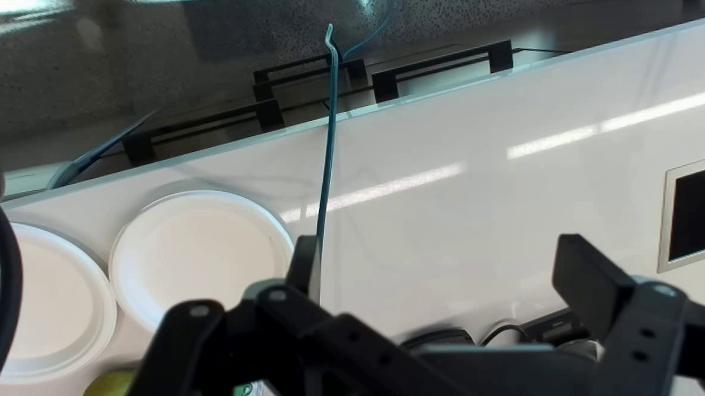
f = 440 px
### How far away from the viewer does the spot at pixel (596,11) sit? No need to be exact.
1.29 m

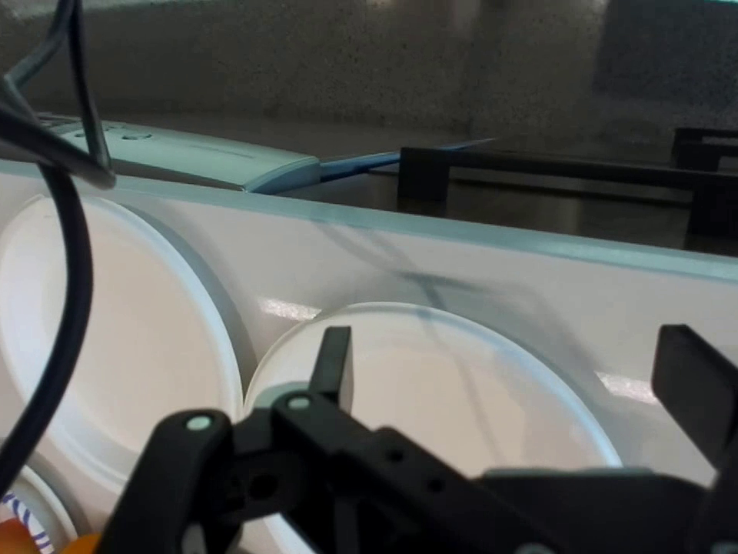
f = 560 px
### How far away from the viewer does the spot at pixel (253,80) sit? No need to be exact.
1.56 m

